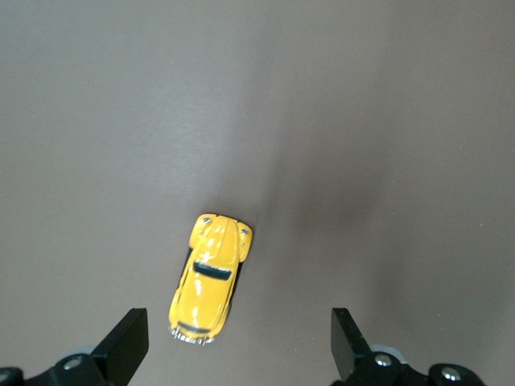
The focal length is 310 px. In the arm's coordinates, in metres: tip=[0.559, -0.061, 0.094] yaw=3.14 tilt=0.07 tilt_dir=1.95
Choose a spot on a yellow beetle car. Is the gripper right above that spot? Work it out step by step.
Yellow beetle car: pixel (220, 239)
Going straight down, the gripper lands at: (243, 261)
Error right in the picture ≈ -0.017 m
Error up in the picture ≈ 0.020 m
Picture right, in the arm's axes = (cos(yaw), sin(yaw)) = (cos(3.14), sin(3.14)) = (-1.000, 0.002)
Picture up, in the arm's axes = (-sin(yaw), cos(yaw)) = (-0.002, -1.000)
Move = error right × picture right + error up × picture up = -0.017 × (-1.000, 0.002) + 0.020 × (-0.002, -1.000) = (0.017, -0.020) m
Target = tip + move = (0.559, -0.061) + (0.017, -0.020) = (0.576, -0.081) m
Length of the move = √(0.017² + (-0.020)²) = 0.026 m
Lined up (within 0.02 m)? 0.026 ≥ 0.02, so no
